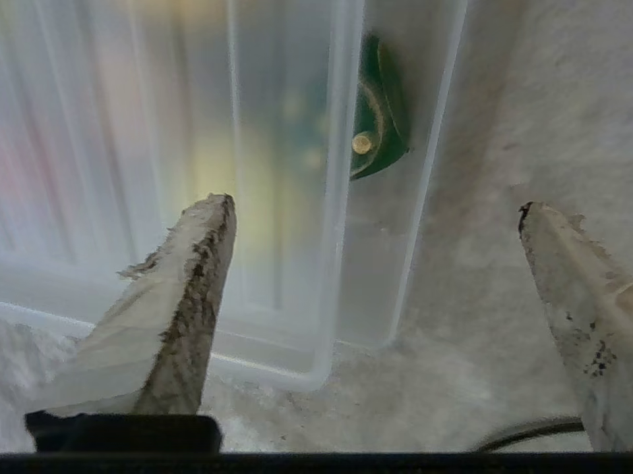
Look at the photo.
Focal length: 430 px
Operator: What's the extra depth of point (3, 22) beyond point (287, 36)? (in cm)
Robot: 5 cm.
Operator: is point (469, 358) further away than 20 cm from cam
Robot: Yes.
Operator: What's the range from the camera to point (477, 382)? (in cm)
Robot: 27 cm.
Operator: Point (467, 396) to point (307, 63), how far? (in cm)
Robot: 23 cm.
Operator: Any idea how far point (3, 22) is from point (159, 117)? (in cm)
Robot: 11 cm.
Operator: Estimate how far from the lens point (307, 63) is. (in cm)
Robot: 20 cm.
